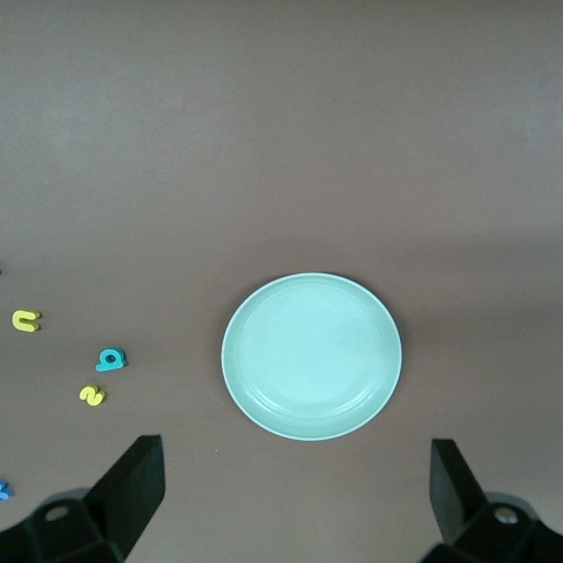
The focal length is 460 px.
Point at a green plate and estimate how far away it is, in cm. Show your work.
Pixel: (311, 355)
Opposite edges: (221, 356), (402, 356)
Apparent size = 402 - 221 = 181 px
True size: about 19.9 cm
Depth = focal length * true size / apparent size = 460 * 19.9 / 181 = 50.6 cm
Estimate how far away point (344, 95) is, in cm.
45.9
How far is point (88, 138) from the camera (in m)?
0.461
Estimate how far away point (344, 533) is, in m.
0.585
